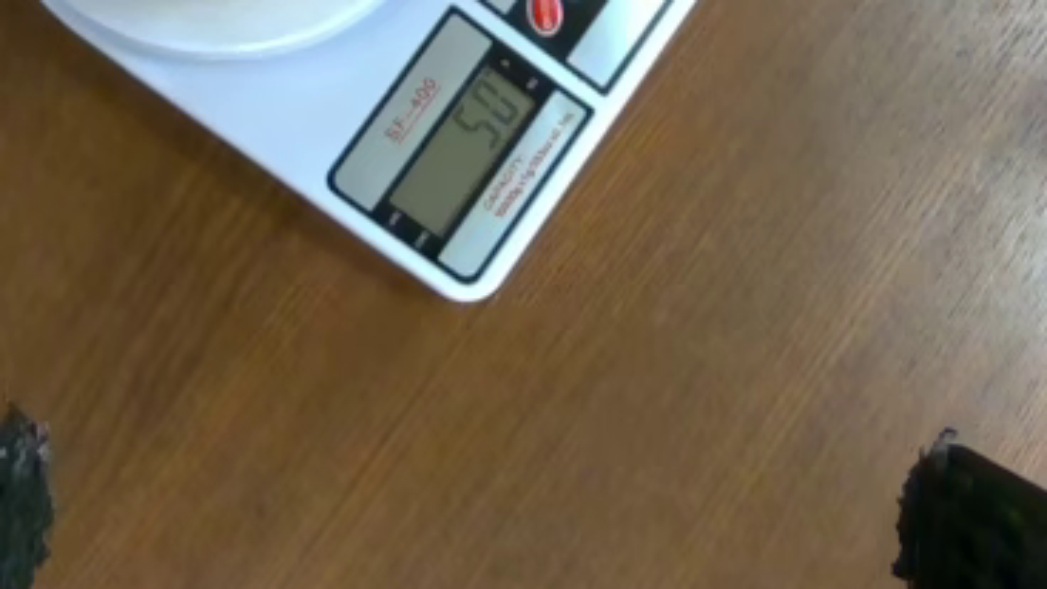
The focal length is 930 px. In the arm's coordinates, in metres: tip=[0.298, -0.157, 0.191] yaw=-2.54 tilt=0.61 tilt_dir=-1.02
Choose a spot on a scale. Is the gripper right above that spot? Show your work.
Scale: at (416, 83)
Going straight down, the gripper lands at: (461, 360)
Gap right in the image: about -0.016 m
Gap up in the image: about 0.084 m
Image right, in the arm's axes = (cos(yaw), sin(yaw)) = (cos(-2.54), sin(-2.54)) = (-0.824, -0.566)
Image up, in the arm's axes = (-sin(yaw), cos(yaw)) = (0.566, -0.824)
Move = gap right * image right + gap up * image up = -0.016 * (-0.824, -0.566) + 0.084 * (0.566, -0.824) = (0.061, -0.060) m
Target = tip + move = (0.298, -0.157) + (0.061, -0.060) = (0.359, -0.217) m
Length of the move = sqrt(0.061^2 + (-0.060)^2) = 0.086 m
Lined up (within 0.02 m)? 0.086 >= 0.02, so no
